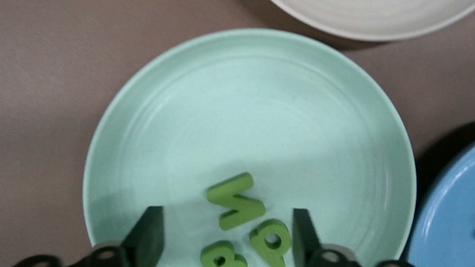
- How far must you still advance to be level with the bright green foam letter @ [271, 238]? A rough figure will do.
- The along-axis distance from the fingertips to the bright green foam letter @ [271, 238] works out to 5 centimeters.
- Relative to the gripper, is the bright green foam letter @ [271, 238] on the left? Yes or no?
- No.
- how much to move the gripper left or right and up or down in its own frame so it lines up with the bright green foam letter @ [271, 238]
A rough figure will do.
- Aligning the claw with the bright green foam letter @ [271, 238] in the tool frame takes 3 centimeters to the right and 3 centimeters down.
